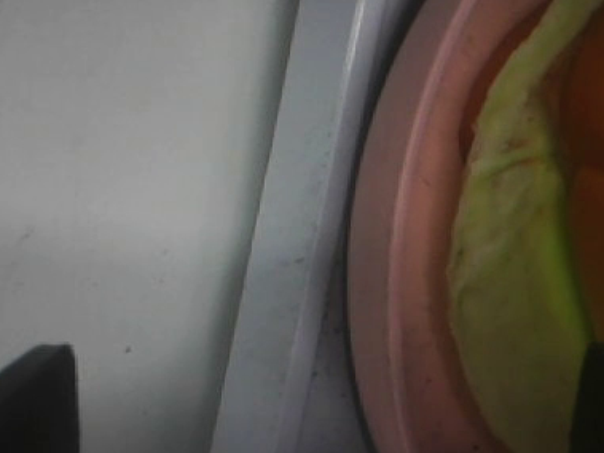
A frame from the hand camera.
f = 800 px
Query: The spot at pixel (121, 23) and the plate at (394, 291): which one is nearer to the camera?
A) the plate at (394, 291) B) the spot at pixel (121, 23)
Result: A
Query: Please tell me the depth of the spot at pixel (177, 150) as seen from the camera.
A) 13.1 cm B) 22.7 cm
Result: B
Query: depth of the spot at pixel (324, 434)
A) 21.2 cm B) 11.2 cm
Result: A
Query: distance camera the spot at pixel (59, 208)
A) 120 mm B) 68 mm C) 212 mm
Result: C
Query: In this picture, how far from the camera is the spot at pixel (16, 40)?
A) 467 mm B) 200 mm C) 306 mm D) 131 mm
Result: B
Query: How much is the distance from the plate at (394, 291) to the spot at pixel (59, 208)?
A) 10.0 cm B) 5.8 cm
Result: A
